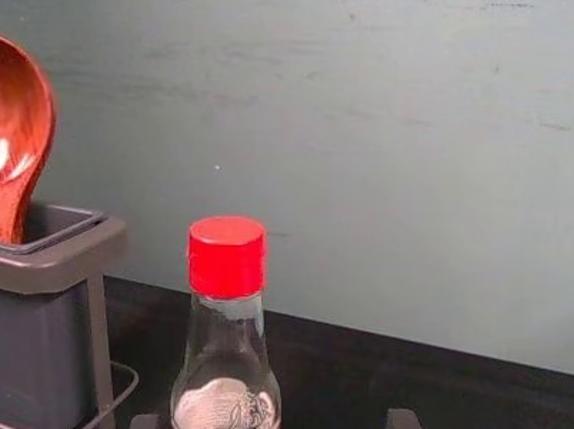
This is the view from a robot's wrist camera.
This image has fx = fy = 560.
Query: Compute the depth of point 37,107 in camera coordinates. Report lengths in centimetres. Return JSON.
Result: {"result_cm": 24.6}
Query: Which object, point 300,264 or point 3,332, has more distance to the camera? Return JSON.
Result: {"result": "point 300,264"}
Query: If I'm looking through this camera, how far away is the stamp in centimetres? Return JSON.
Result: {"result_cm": null}
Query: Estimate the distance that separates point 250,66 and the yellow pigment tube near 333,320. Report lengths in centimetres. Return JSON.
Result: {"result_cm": null}
